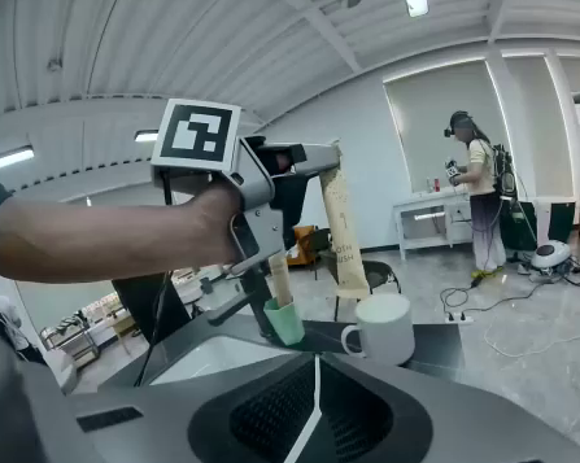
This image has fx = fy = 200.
Q1. How far does the camera sit from pixel (155, 200) (feet)?
A1. 12.3 ft

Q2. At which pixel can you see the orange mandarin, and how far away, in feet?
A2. There isn't an orange mandarin in this view.

Q3. Any white mug in view? Return a boolean.
A3. true

Q4. How far apart, point to point, are pixel (410, 113) and the green cup @ (284, 318) (feet)?
A4. 10.4 ft

